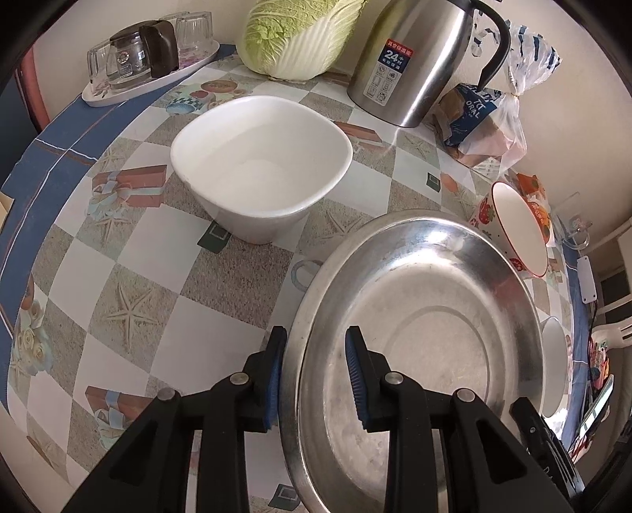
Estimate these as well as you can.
Input: In the actual world, the surface at [445, 261] is how far from the surface at [419, 235], in mm?
Output: around 41 mm
Input: Which one is closer up, the surface at [262, 382] or the surface at [275, 115]?
Output: the surface at [262, 382]
Input: How far does the surface at [445, 261] lie from the point of view of this shot, in mm?
Output: around 174 mm
Input: What is the distance between the camera and the surface at [401, 171], in mm?
Output: around 242 mm
Input: What's the depth of the surface at [508, 243] in this frame, in mm?
Output: around 166 mm
Input: How far does the surface at [399, 268] lie from the point of view of this shot, in mm?
Output: around 166 mm
Input: Estimate how far from the lens the surface at [419, 235] is. Measure in mm.
Output: around 154 mm
